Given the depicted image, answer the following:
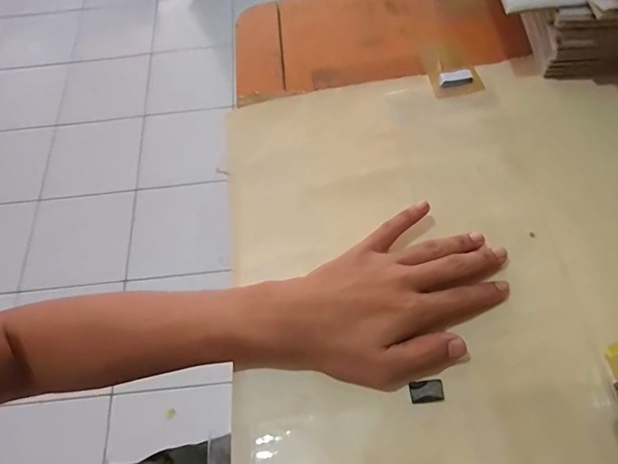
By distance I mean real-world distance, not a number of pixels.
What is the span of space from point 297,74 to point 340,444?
14.27 inches

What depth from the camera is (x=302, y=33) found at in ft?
1.678

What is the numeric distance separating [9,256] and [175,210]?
0.690m

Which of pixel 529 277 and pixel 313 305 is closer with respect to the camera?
pixel 313 305

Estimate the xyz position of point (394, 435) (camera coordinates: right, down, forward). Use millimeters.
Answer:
(59, 140, 314)

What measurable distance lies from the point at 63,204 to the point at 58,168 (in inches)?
5.47

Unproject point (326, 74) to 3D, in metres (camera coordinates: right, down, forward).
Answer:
(0.019, -0.170, 0.494)

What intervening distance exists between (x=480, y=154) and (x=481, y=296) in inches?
5.90

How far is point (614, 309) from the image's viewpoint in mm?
342

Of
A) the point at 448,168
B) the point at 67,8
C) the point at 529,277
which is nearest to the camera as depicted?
the point at 529,277

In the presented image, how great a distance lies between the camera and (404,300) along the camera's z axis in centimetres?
31.7

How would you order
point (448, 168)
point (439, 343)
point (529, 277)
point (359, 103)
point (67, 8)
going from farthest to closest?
1. point (67, 8)
2. point (359, 103)
3. point (448, 168)
4. point (529, 277)
5. point (439, 343)

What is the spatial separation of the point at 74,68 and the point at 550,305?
215.6cm

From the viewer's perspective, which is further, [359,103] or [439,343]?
[359,103]

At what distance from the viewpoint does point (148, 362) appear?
35.0 centimetres

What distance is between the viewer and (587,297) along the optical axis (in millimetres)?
349

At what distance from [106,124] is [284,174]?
1.534 m

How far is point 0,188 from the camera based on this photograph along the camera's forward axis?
5.377 ft

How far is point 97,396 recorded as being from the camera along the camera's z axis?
4.048 feet

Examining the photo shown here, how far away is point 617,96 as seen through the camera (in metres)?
0.438

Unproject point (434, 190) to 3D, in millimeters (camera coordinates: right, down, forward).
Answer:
(110, -36, 399)

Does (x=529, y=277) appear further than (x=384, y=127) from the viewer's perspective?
No

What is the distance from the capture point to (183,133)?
1.665m
